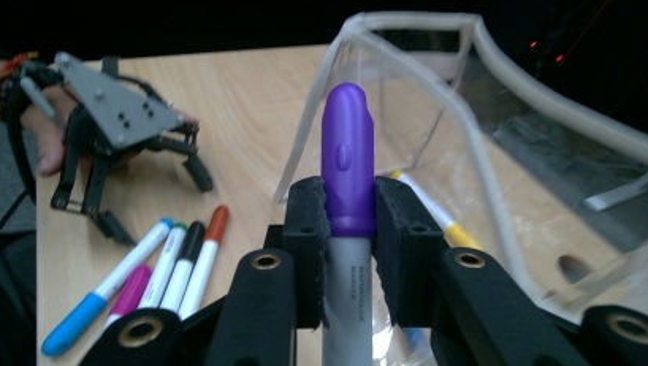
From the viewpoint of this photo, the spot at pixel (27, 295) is 315 millimeters away.
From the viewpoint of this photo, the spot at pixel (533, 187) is 499 millimeters away.
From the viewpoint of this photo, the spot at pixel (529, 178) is 514 millimeters away.
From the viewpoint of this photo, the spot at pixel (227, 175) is 402 millimeters away.
